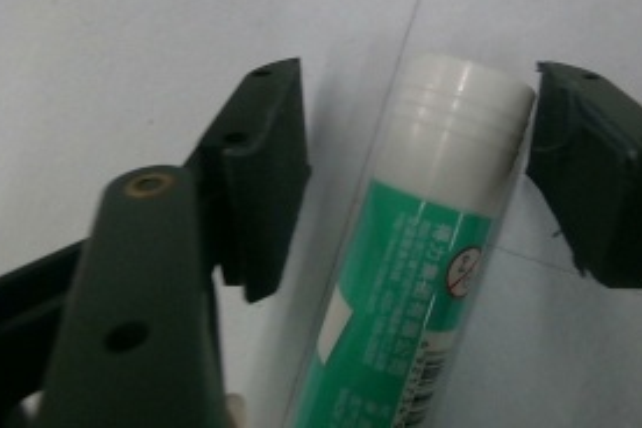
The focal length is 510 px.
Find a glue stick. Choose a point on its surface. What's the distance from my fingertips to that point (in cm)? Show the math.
Where the fingertips would meet: pixel (408, 127), depth ≈ 10.8 cm
Glue stick: pixel (429, 219), depth ≈ 8.9 cm
Forward = object depth - fingertip depth = 8.9 - 10.8 = -1.9 cm
Right of the fingertips ≈ 0.3 cm
Down from the fingertips ≈ 1.7 cm
Total distance = √(forward² + right² + down²) = √((-1.9)² + 0.3² + 1.7²) = 2.6 cm
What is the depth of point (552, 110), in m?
0.092
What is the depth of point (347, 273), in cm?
9.4
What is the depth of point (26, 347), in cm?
6.5
